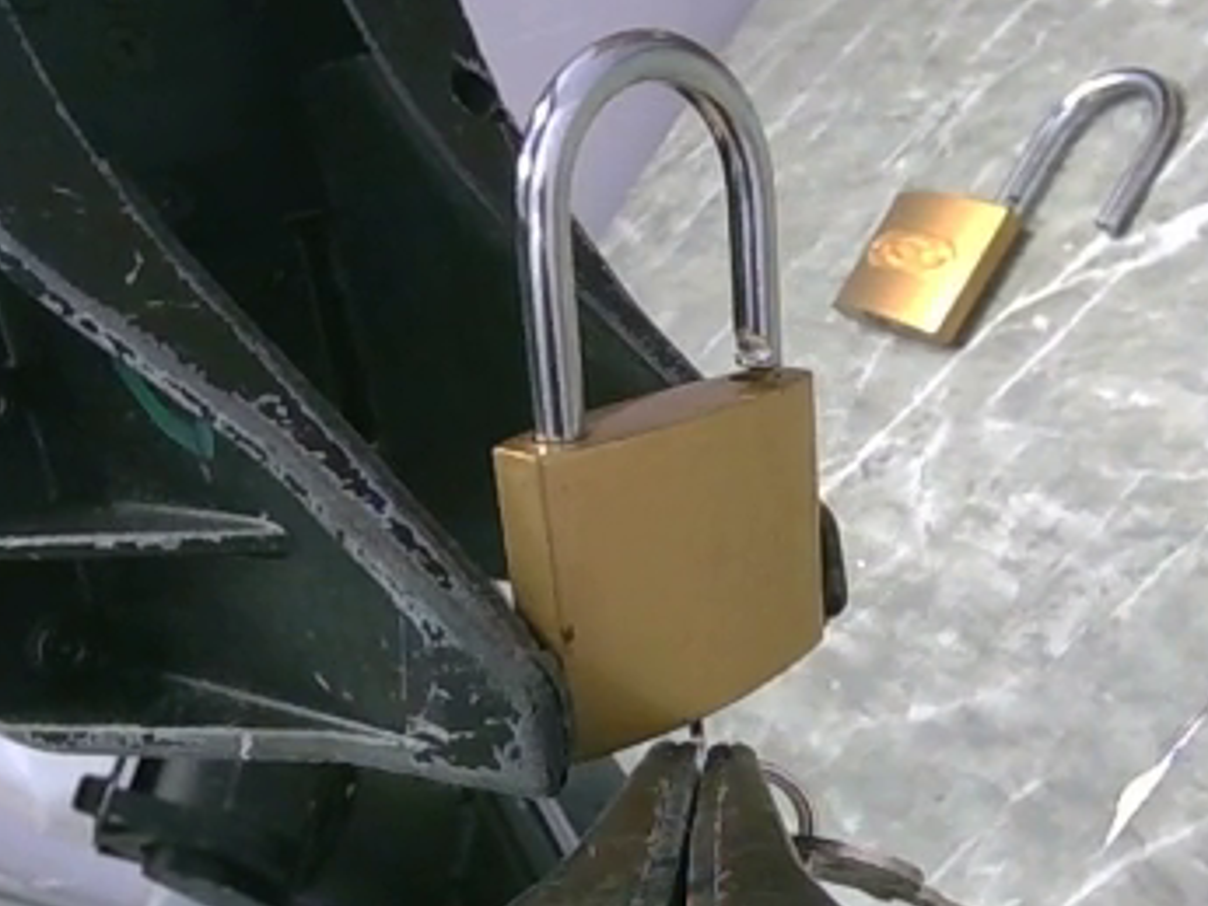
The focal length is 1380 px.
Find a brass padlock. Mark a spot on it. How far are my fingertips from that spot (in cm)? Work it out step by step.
Where the fingertips would meet: pixel (704, 769), depth ≈ 14.9 cm
Brass padlock: pixel (663, 515), depth ≈ 13.1 cm
Ahead = object depth − fingertip depth = 13.1 − 14.9 = -1.8 cm
Right of the fingertips ≈ -0.3 cm
Down from the fingertips ≈ -2.6 cm
Total distance = √(ahead² + right² + down²) = √((-1.8)² + (-0.3)² + (-2.6)²) = 3.2 cm
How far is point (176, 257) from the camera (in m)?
0.137
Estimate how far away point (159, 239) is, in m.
0.137
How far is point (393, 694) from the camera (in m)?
0.135
